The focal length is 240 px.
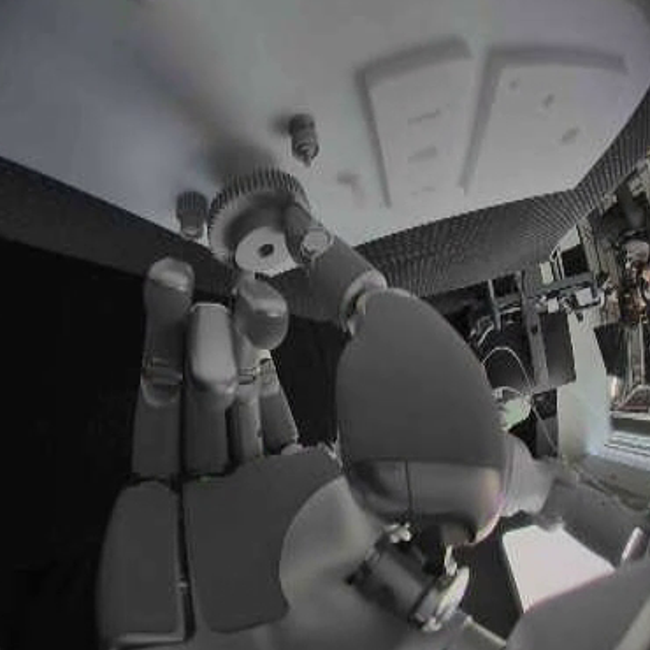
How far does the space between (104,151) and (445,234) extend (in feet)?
1.085

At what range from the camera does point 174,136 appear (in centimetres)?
8.9

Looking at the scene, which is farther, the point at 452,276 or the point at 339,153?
the point at 452,276

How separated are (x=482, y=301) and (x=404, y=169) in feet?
4.302

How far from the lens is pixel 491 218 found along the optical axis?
23.9 cm

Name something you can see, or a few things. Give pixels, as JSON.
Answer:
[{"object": "small gear", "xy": [259, 229]}]

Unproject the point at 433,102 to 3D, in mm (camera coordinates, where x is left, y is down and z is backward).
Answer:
(-56, -88, -93)

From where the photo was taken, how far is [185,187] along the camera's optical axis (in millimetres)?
124

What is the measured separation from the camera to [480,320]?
4.006 feet

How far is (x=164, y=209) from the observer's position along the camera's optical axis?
137 mm

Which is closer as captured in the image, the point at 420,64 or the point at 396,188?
the point at 420,64

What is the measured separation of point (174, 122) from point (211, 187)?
5.0 centimetres

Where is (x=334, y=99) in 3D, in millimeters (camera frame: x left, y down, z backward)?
(-6, -85, -93)

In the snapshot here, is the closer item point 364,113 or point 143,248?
point 364,113

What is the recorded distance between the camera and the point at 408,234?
261 mm

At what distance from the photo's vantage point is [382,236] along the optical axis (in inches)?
9.86

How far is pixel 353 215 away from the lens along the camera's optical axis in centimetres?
20.0

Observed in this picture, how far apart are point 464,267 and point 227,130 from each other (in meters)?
0.464
